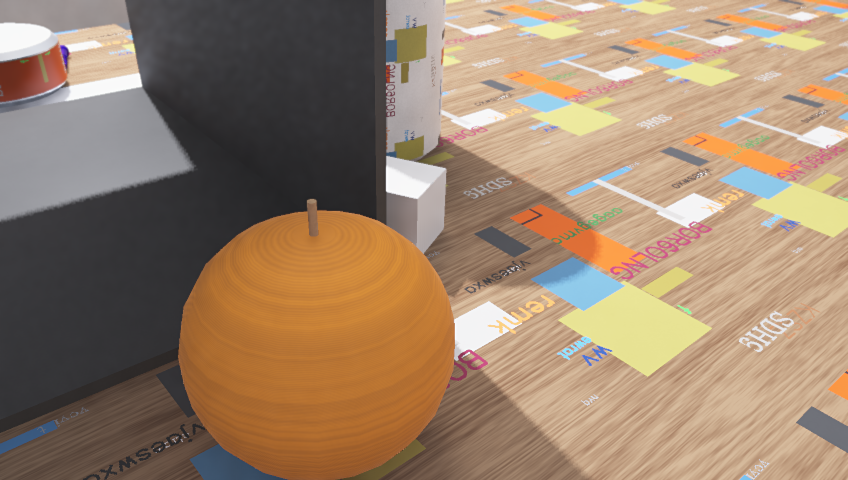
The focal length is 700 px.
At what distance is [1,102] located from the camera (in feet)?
1.48

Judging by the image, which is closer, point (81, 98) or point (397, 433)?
point (397, 433)

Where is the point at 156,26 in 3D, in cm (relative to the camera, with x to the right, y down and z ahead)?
(-16.1, -12.9, 42.1)

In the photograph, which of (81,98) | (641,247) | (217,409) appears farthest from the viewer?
(81,98)

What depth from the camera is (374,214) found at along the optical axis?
0.29 metres

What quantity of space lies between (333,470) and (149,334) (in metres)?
0.11

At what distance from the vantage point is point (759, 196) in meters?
0.38

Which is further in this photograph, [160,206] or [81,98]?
[81,98]

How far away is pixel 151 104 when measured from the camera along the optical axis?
45.3cm

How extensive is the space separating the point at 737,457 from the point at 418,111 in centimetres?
23.4

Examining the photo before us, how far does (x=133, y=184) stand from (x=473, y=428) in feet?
0.75

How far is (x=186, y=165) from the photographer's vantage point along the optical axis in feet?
1.24

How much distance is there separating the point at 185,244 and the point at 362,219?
0.455ft

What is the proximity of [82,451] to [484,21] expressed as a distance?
0.56 metres

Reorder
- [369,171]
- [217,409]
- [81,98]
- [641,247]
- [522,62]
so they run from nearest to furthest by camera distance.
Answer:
[217,409]
[369,171]
[641,247]
[81,98]
[522,62]

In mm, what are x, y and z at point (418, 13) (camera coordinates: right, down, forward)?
(-3, -114, 351)

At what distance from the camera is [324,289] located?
0.575 feet

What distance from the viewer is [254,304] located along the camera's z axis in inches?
6.84

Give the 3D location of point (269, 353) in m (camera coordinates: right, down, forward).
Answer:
(-0.038, 0.028, 0.170)

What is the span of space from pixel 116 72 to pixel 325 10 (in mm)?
322

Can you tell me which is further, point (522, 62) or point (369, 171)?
point (522, 62)

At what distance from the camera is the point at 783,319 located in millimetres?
284

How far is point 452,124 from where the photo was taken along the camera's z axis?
1.485 feet
